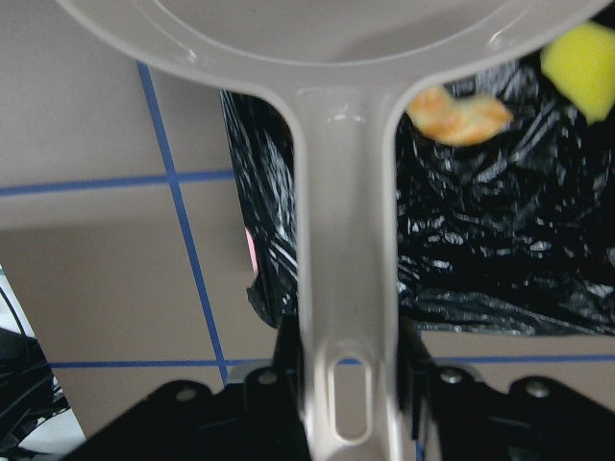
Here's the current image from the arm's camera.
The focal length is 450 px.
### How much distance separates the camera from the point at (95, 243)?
About 492 millimeters

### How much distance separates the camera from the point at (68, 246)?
About 497 millimeters

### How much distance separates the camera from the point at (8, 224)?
About 492 millimeters

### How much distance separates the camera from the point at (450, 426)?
About 91 millimeters

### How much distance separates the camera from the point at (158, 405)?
About 97 millimeters

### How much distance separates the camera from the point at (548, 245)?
About 381 millimeters

